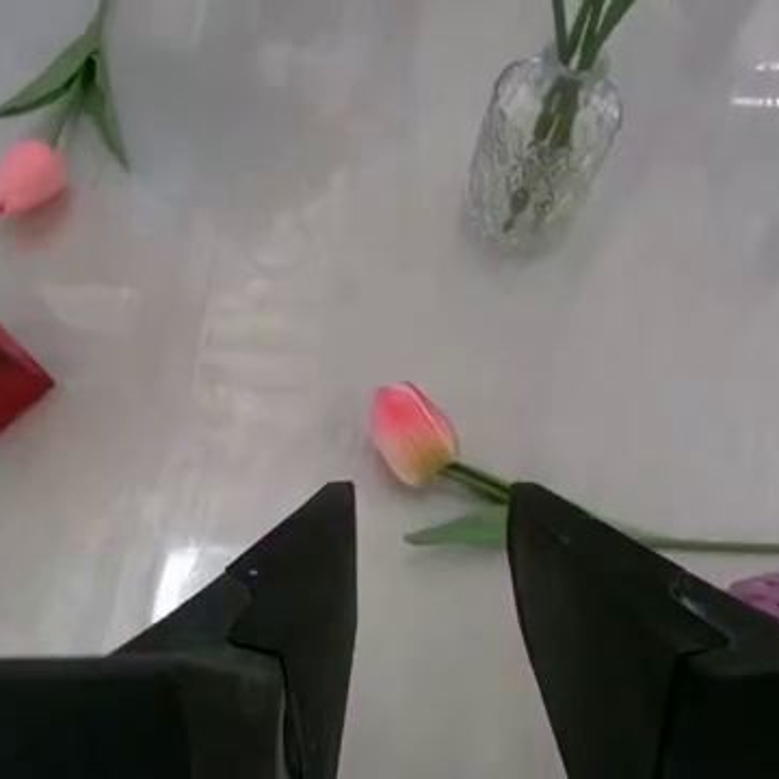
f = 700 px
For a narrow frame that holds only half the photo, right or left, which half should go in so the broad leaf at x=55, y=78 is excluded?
right
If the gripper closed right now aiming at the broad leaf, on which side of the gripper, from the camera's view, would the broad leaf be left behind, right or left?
left
